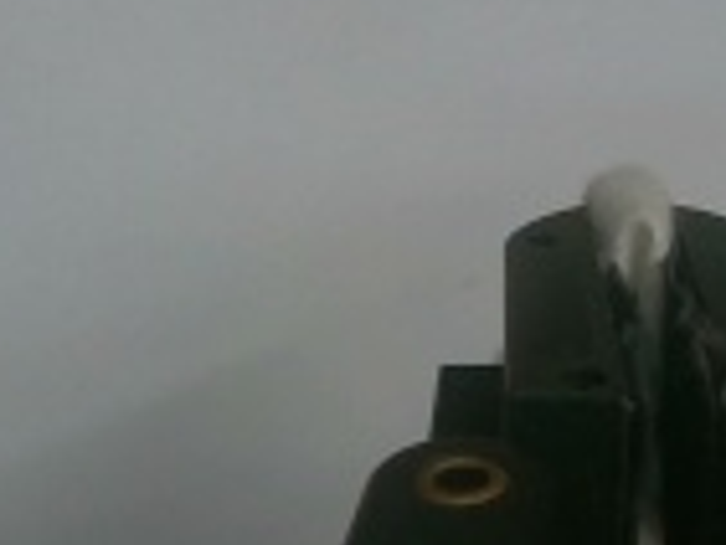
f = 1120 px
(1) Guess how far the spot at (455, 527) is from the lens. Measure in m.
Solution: 0.069
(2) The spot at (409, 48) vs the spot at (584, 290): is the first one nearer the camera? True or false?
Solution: false
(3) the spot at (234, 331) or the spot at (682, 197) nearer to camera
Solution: spot at (234, 331)
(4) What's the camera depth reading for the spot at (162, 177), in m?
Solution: 0.224
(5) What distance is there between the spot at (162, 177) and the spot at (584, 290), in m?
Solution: 0.143
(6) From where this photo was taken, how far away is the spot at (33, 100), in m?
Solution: 0.230
